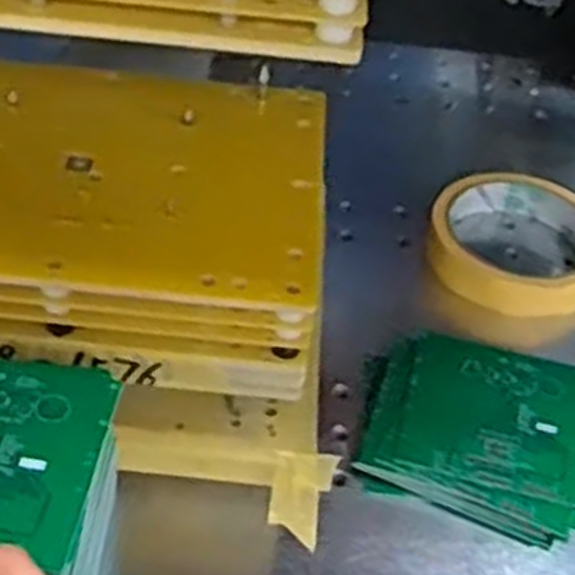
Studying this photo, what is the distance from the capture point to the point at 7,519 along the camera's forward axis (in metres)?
0.322

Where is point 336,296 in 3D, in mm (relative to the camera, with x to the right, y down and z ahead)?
(24, 5, 528)

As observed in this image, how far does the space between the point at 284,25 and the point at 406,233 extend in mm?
253

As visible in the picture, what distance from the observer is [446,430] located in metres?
0.451

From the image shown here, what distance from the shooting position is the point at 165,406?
1.477 ft

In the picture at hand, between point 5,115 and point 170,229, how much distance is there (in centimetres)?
10.2

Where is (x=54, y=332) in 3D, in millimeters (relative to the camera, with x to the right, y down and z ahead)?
(-92, 18, 409)

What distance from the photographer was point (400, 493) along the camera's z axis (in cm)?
43.2

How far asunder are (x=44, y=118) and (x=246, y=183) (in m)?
0.096

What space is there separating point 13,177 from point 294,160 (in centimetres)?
11.7

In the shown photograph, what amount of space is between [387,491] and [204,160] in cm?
15.9

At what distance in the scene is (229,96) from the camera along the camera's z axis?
48.6 centimetres

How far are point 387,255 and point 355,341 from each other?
0.226 feet

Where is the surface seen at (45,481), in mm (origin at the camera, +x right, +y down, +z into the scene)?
(-79, 63, 333)

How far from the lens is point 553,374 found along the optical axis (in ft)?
1.568

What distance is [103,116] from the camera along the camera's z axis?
46.4 centimetres

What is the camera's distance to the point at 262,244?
412mm

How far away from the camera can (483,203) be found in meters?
0.588
